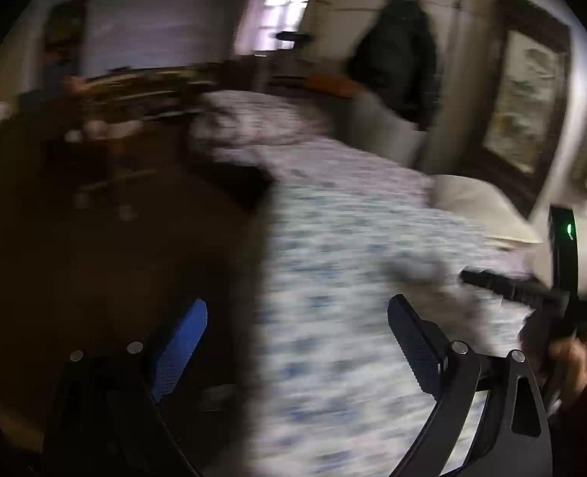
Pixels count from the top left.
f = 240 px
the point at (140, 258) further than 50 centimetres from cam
yep
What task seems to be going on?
Possibly tidying a bedroom; it's unclear
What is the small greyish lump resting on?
The patterned bed cover
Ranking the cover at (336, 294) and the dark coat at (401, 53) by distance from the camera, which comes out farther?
the dark coat
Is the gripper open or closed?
Open
